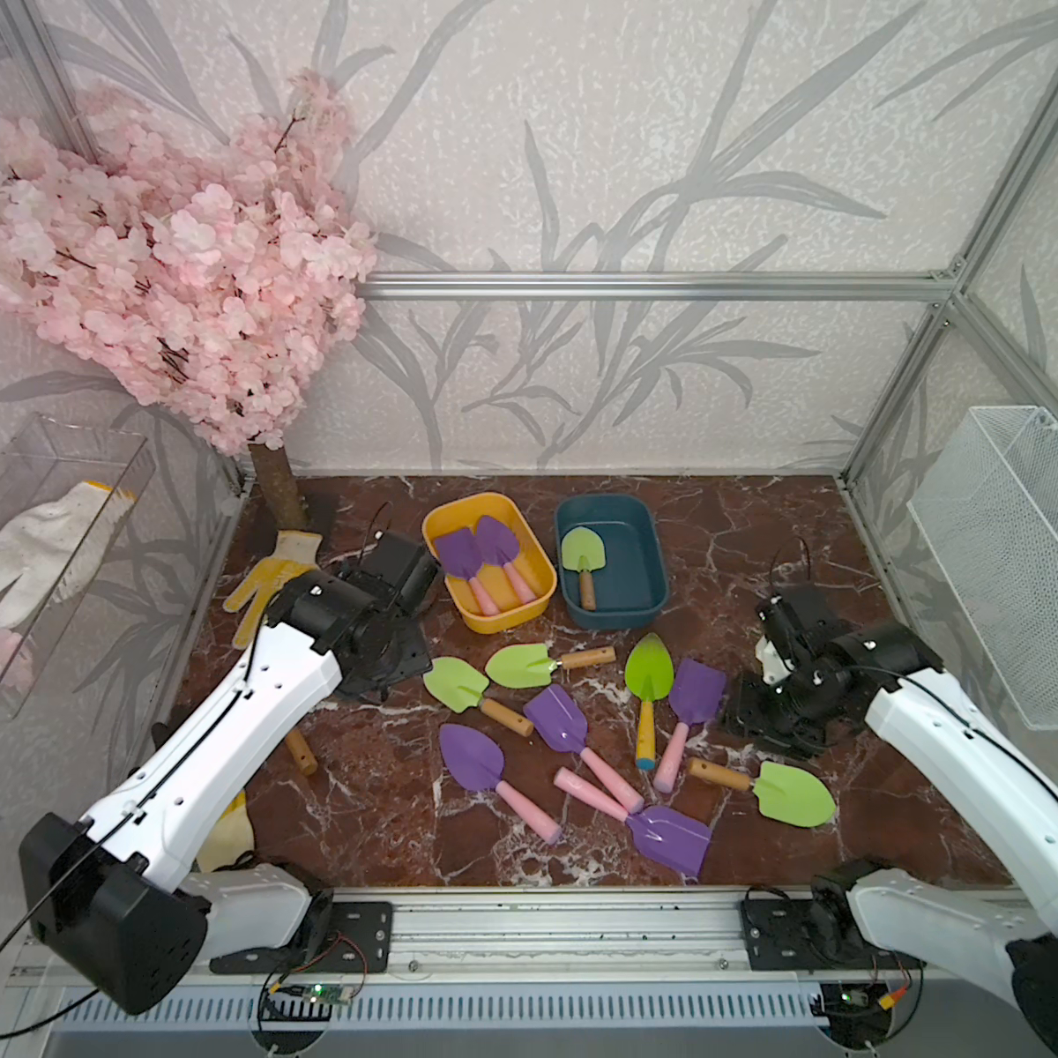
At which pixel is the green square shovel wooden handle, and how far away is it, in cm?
(582, 550), 110.8 cm
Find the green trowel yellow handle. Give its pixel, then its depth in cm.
(648, 669), 96.9 cm
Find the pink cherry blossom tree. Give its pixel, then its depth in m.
(213, 269), 0.673 m
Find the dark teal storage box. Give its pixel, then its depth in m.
(631, 591), 1.046 m
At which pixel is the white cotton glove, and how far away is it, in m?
(54, 550), 0.704 m
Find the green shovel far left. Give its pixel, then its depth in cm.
(297, 745), 87.6 cm
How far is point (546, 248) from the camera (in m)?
0.947
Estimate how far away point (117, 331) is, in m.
0.726
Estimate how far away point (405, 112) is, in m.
0.810
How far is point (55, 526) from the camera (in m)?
0.728
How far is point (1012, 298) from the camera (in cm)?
88.5
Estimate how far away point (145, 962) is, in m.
0.399
